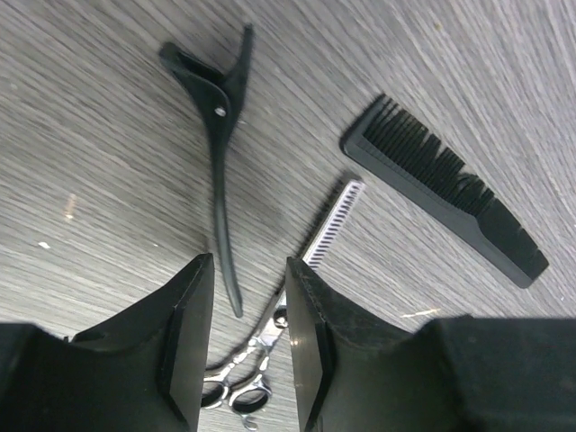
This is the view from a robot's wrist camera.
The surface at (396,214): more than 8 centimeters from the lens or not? Yep
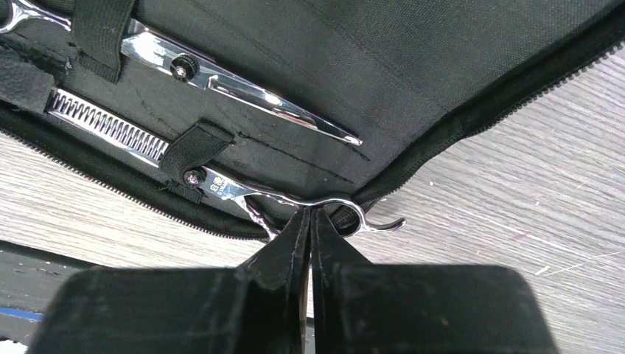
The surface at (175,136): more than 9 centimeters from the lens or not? Yep
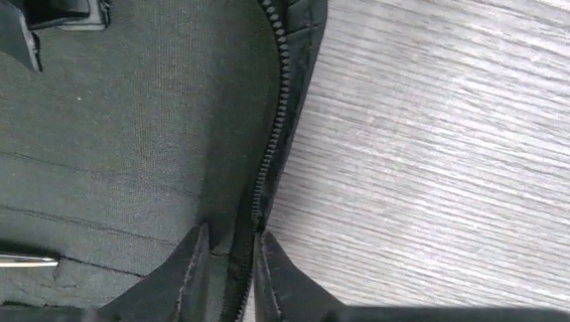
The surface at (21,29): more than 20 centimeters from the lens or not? Nope
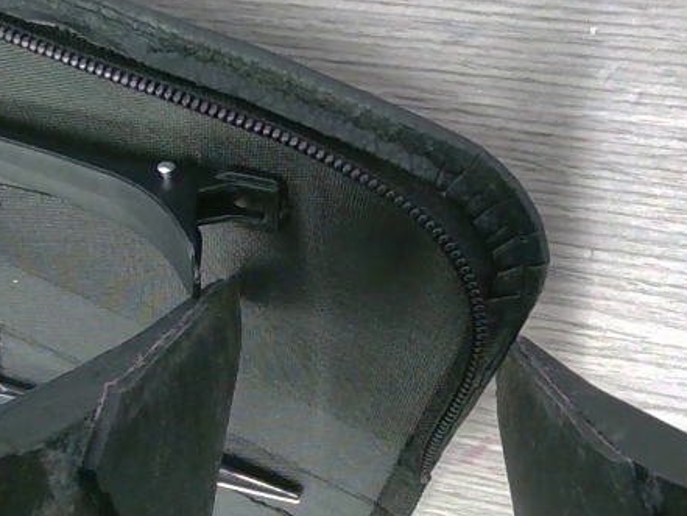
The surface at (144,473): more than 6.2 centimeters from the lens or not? Yep
